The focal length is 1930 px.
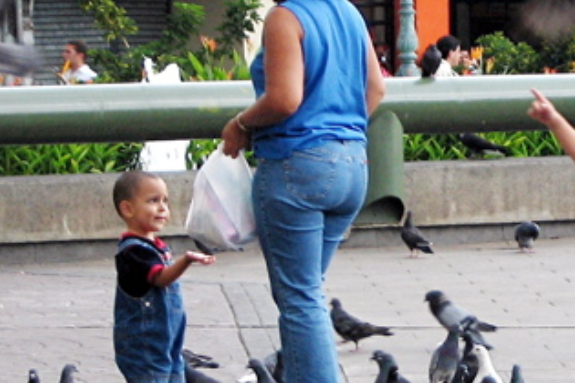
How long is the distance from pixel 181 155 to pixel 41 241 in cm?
170

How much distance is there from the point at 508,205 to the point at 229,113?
2.44 m

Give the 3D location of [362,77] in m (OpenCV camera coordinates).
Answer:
(0.28, -0.42, 7.13)

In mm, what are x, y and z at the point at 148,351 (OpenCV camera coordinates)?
(-551, 635, 7688)

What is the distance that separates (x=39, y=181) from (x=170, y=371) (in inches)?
231

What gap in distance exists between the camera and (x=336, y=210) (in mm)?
7111

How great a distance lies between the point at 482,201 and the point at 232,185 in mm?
7043

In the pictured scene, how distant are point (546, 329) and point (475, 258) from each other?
3.00m

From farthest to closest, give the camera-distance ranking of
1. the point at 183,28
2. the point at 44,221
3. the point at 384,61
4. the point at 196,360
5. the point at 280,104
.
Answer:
the point at 384,61 > the point at 183,28 > the point at 44,221 > the point at 196,360 > the point at 280,104

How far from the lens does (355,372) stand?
936cm

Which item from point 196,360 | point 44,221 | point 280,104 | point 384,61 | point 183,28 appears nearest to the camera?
point 280,104

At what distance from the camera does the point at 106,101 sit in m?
12.9

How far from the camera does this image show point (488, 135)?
49.6ft

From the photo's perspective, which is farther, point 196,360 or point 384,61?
point 384,61

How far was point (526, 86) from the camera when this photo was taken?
44.2 ft

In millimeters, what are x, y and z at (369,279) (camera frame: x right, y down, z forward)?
(530, 572, 12446)

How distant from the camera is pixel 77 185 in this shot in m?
13.5

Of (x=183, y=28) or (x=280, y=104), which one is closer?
(x=280, y=104)

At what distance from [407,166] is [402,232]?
935 mm

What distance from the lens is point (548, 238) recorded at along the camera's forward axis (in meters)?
14.3

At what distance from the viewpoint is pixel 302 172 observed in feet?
22.8

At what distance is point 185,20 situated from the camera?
18.5m

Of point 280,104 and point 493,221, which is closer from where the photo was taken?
point 280,104
